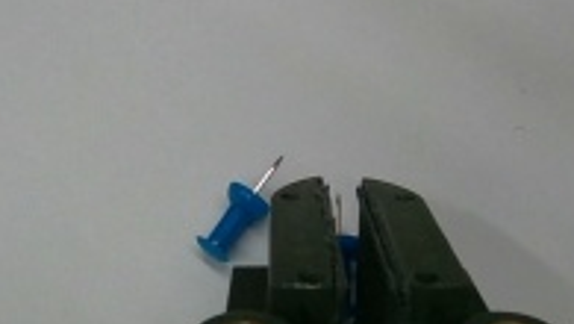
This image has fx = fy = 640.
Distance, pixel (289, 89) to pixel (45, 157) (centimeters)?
They're about 5.1 centimeters apart.
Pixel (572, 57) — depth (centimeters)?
The depth is 13.3 centimeters.
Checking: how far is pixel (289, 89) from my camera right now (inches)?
It's roughly 5.2 inches from the lens.
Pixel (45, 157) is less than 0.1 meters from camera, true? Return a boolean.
false
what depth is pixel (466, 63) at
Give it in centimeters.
Close to 13.4 centimeters.
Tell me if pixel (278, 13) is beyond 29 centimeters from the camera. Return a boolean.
false
